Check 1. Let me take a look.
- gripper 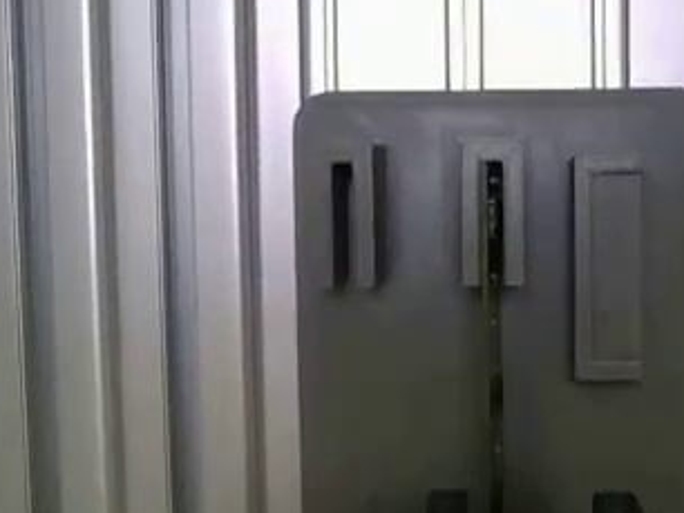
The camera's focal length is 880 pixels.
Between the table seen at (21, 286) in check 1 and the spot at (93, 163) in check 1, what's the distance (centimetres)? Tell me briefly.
Best guess: 4.0 centimeters.
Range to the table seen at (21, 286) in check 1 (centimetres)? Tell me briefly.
It's about 25.6 centimeters away.
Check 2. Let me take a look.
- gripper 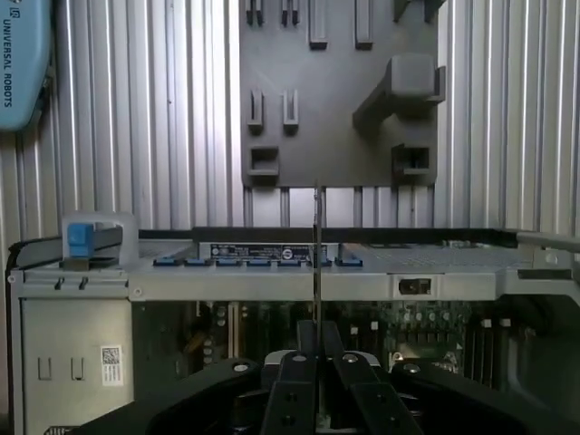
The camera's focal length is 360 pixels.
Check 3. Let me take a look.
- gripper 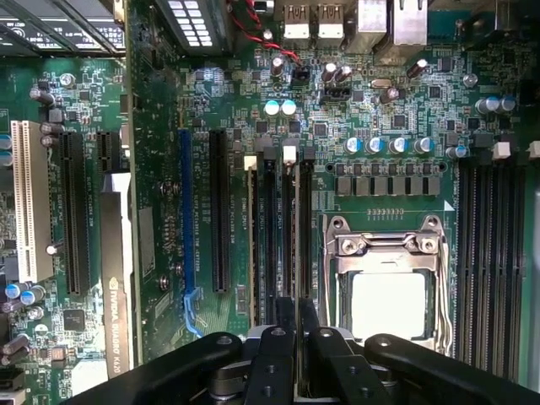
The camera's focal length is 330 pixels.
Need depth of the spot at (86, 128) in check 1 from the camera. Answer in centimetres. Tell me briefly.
About 25.1 centimeters.
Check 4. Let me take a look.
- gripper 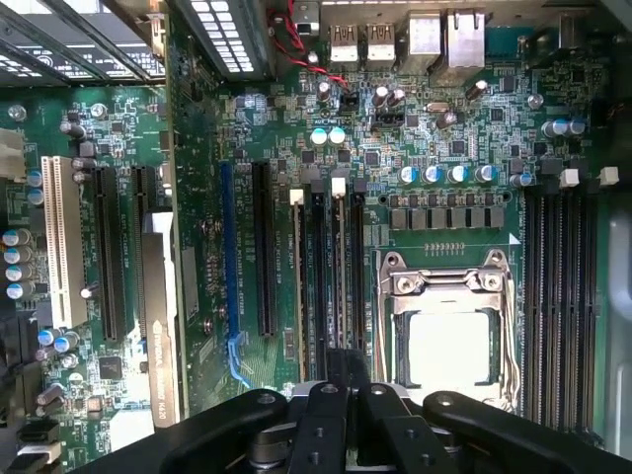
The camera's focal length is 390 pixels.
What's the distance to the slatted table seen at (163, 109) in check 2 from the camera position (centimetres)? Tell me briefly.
It's 37.1 centimeters away.
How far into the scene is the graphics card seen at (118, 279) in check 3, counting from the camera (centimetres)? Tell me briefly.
I'd estimate 12.2 centimeters.
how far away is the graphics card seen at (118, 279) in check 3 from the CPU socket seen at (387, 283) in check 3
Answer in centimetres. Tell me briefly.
About 14.2 centimeters apart.
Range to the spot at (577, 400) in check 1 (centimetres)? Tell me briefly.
Somewhere near 22.9 centimeters.
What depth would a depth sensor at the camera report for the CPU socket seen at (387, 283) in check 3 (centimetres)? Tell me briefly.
Somewhere near 18.9 centimeters.
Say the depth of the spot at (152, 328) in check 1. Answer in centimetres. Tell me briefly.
The spot at (152, 328) in check 1 sits about 25.1 centimeters away.
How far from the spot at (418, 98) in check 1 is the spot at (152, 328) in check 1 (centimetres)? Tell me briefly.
Looks like 9.6 centimeters.
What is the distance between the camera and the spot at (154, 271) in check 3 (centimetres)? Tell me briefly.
Roughly 13.7 centimeters.
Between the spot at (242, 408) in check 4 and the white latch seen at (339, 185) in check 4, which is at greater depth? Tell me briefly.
The white latch seen at (339, 185) in check 4, by depth.
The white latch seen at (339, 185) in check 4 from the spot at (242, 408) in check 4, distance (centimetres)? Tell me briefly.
The distance is about 11.6 centimeters.
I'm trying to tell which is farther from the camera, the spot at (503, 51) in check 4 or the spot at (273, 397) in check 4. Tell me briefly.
The more distant is the spot at (503, 51) in check 4.
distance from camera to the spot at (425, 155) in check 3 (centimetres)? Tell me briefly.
Around 19.2 centimeters.
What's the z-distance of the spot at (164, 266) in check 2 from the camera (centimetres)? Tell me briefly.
It's 22.9 centimeters away.
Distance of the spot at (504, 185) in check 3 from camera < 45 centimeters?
Yes
